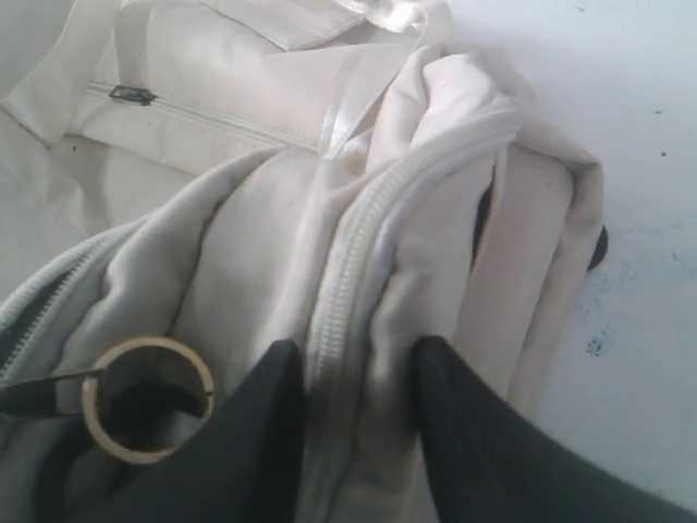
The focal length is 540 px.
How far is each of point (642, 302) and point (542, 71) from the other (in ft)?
0.43

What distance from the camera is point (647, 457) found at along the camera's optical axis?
0.702 feet

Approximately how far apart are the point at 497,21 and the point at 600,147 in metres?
0.10

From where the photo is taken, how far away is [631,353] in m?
0.23

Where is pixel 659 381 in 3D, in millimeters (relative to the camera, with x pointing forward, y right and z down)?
(222, 127, 59)

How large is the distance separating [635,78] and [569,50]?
0.122ft

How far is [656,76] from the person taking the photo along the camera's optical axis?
269 mm

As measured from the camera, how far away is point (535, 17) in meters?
0.30

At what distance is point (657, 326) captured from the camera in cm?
22.9

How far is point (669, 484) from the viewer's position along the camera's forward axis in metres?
0.21

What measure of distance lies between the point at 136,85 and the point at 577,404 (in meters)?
0.29

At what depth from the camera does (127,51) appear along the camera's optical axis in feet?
1.07

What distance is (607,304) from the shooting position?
23.8 centimetres

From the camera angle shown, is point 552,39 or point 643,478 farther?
point 552,39

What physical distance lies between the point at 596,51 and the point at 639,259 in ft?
0.38

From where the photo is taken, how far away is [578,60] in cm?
28.5

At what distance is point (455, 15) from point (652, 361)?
21.5 centimetres

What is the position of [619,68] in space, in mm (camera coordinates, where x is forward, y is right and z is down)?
(277, 138, -87)

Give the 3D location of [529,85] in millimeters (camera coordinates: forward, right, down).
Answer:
(287, 96, -81)
